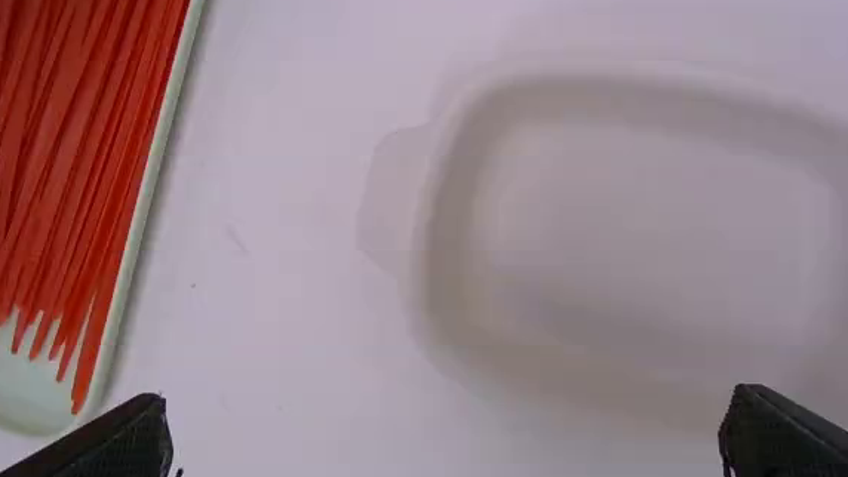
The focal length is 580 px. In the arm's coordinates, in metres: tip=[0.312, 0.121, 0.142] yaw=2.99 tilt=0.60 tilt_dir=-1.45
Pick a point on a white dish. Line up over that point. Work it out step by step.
White dish: at (638, 242)
Going straight down, the gripper lands at: (521, 331)
Offset right in the image ≈ 0.053 m
Offset up in the image ≈ 0.040 m
Image right, in the arm's axes = (cos(yaw), sin(yaw)) = (cos(2.99), sin(2.99)) = (-0.989, 0.151)
Image up, in the arm's axes = (-sin(yaw), cos(yaw)) = (-0.151, -0.989)
Move = offset right × image right + offset up × image up = 0.053 × (-0.989, 0.151) + 0.040 × (-0.151, -0.989) = (-0.058, -0.032) m
Goal = tip + move = (0.312, 0.121) + (-0.058, -0.032) = (0.254, 0.089) m
Length of the move = √((-0.058)² + (-0.032)²) = 0.066 m
Lined up already (within 0.02 m)? 0.066 ≥ 0.02, so no
